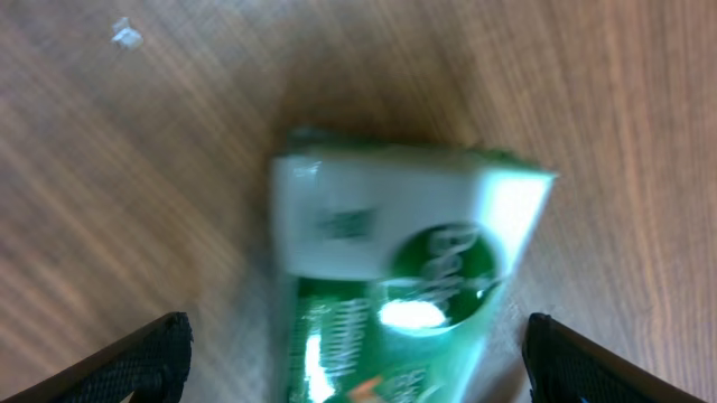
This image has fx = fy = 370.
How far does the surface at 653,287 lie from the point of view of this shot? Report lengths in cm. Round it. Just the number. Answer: 13
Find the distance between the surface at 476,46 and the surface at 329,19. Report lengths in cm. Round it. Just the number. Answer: 4
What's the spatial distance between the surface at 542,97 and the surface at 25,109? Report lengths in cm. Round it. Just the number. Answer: 12
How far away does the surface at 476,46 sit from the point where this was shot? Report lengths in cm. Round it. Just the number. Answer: 9
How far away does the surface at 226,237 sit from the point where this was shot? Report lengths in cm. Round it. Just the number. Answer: 10
